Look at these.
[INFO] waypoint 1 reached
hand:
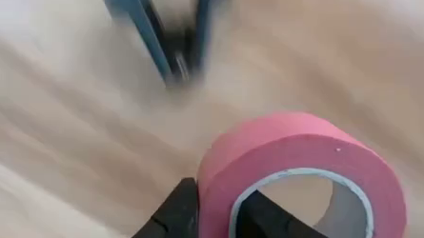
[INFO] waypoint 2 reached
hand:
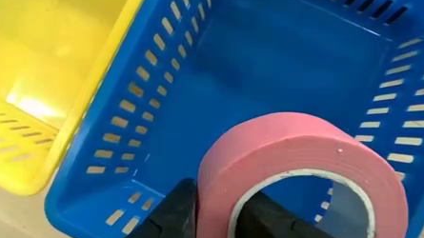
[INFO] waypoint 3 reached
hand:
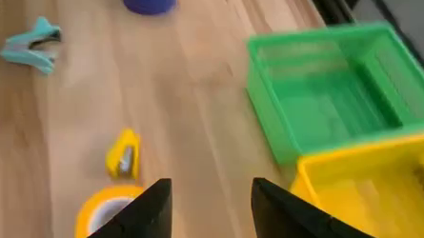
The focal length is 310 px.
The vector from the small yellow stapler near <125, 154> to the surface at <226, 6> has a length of 23 centimeters.
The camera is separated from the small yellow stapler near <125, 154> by 24 centimeters.
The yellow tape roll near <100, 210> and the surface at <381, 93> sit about 29 centimeters from each other.
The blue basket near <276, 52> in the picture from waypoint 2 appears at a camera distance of 16 centimeters.
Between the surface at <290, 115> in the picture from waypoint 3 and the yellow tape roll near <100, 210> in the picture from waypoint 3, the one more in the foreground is the yellow tape roll near <100, 210> in the picture from waypoint 3.
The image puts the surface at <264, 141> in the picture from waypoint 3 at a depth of 29 centimeters.
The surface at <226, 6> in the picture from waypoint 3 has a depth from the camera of 37 centimeters.
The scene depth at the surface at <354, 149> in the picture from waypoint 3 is 23 centimeters.
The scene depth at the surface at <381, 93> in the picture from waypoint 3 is 32 centimeters.
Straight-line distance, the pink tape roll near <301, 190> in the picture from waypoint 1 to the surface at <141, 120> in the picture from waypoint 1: 9 centimeters.
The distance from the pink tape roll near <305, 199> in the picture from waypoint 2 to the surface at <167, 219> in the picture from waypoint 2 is 10 centimeters.
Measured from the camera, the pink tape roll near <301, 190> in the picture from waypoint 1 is 16 centimeters away.
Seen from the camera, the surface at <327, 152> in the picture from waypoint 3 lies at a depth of 23 centimeters.
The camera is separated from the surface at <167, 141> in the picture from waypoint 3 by 27 centimeters.
